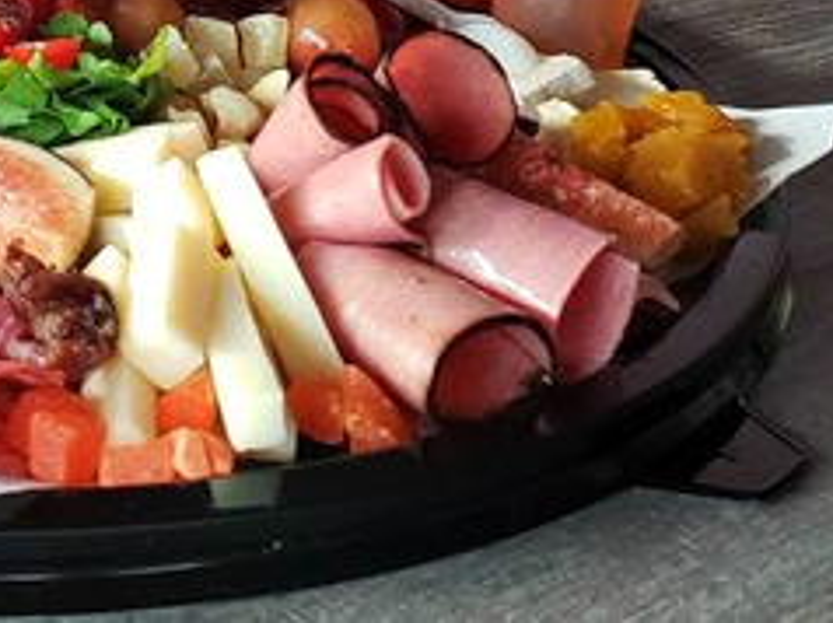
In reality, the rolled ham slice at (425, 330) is 3.0 centimetres wide.
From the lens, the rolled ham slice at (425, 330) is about 76.8 centimetres away.
